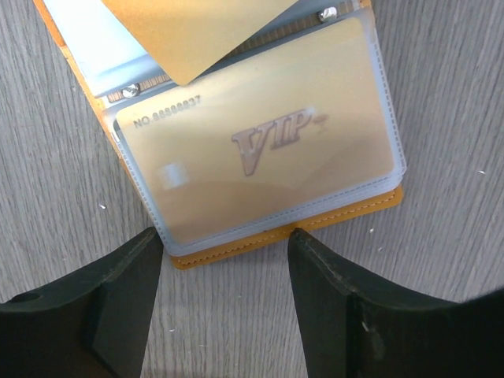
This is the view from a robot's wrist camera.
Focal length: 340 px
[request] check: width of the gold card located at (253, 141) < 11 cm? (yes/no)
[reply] Yes
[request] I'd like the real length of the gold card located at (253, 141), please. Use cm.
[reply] Approx. 8.5 cm
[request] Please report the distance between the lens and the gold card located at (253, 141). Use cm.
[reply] Approx. 11.7 cm
